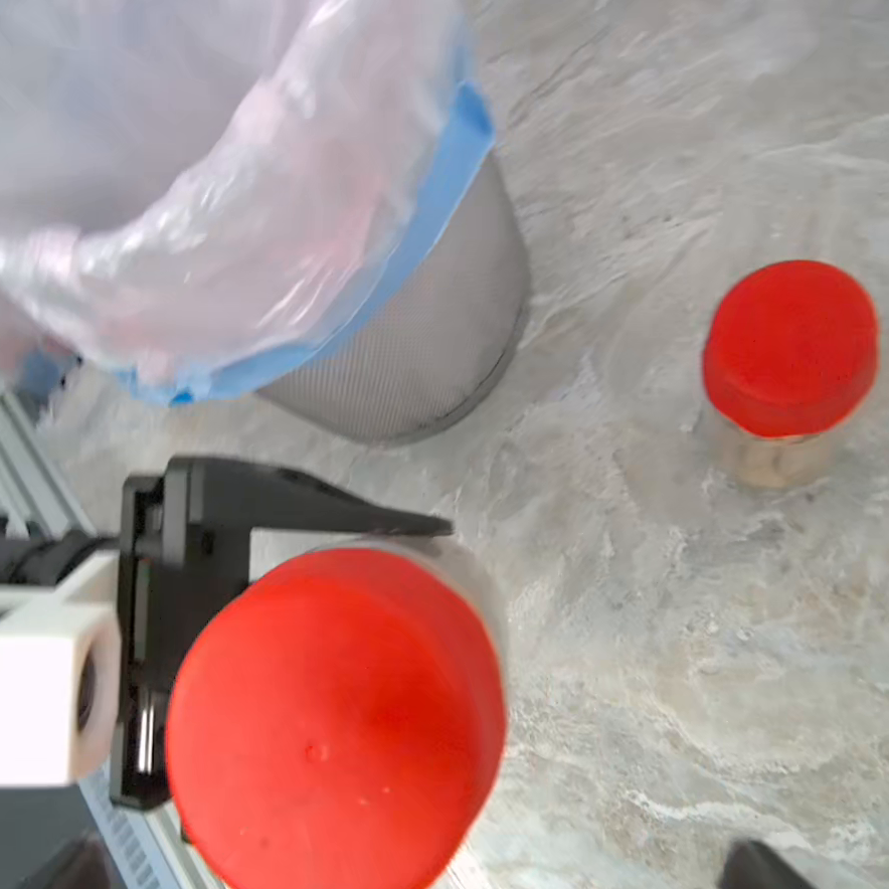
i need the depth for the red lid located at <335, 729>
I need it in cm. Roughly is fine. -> About 12 centimetres from the camera.
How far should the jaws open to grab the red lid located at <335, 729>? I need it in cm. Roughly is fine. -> I'd say 6 centimetres.
